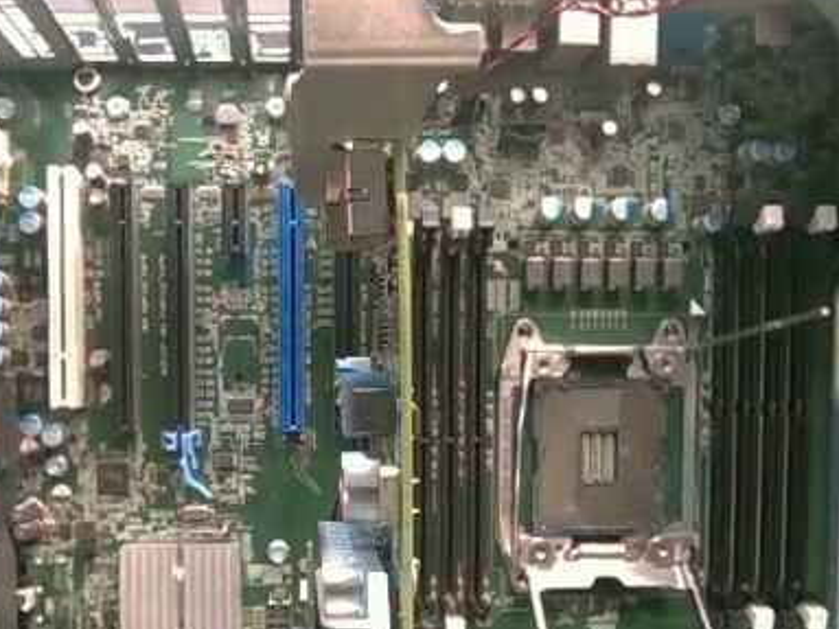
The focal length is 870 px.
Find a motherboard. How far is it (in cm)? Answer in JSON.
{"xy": [612, 222], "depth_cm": 32.2}
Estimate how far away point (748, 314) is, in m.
0.324
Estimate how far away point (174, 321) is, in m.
0.320
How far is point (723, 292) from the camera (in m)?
0.324
